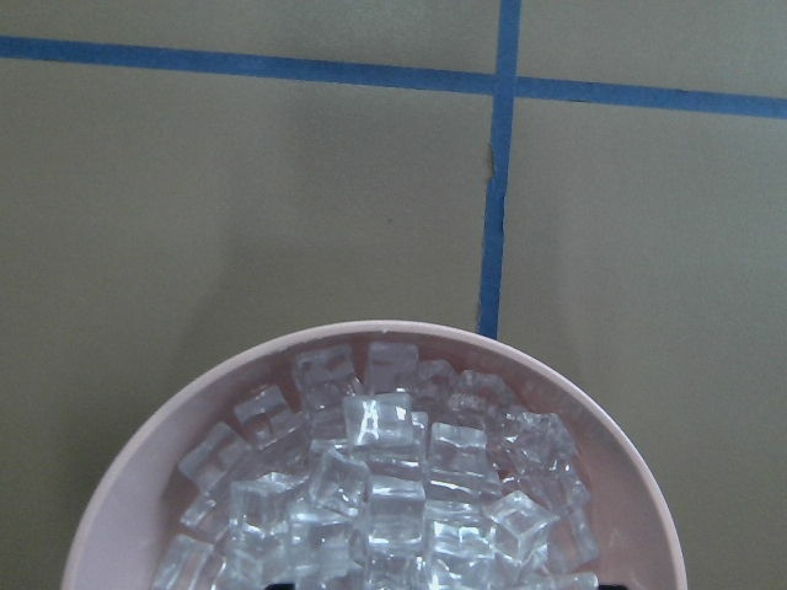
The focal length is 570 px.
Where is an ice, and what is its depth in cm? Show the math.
Position in the image: (391, 361)
Endpoints: (366, 366), (416, 370)
Apparent size = sqrt((416 - 366)**2 + (370 - 366)**2) = 50 px
True size ~ 1.9 cm
Depth = focal length * true size / apparent size = 570 * 1.9 / 50 = 21.7 cm
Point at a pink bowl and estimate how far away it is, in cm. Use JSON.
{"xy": [129, 519], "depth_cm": 19.8}
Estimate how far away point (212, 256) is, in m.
0.272
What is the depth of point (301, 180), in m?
0.274
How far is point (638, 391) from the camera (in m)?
0.287
